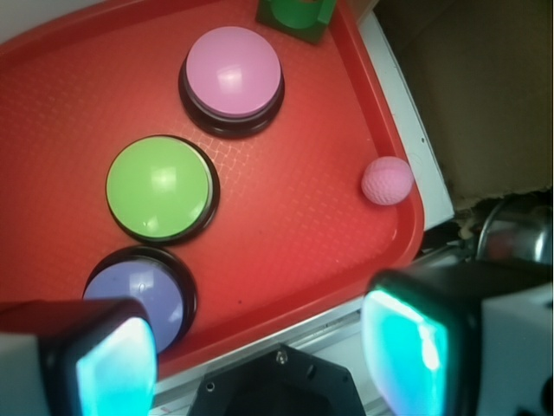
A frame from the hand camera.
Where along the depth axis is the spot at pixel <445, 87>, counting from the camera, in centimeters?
25.5 cm.
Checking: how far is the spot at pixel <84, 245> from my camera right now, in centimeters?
22.2 cm.
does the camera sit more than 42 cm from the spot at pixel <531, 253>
No.
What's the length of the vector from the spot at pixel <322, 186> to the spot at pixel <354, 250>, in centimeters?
6.4 cm.
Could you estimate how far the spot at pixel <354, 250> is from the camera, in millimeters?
255 mm.
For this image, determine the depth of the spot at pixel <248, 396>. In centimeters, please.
21.1 cm.
